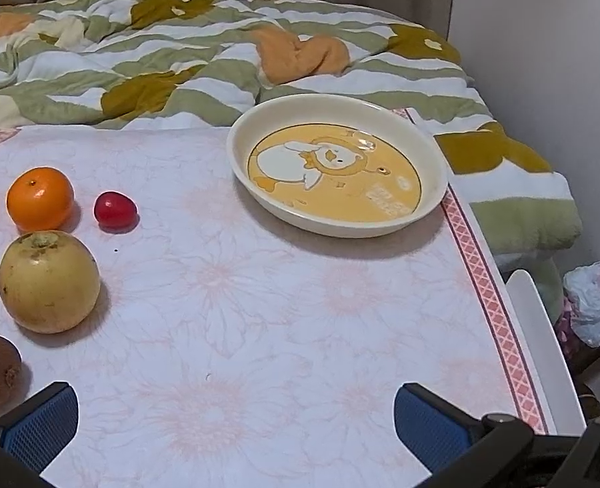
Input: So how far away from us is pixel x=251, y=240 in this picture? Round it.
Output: 40cm or so.
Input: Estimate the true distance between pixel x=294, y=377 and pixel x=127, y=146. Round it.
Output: Estimated: 29cm.
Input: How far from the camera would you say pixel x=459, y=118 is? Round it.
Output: It's roughly 92cm from the lens.
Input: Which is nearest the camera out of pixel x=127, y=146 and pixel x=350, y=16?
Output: pixel x=127, y=146
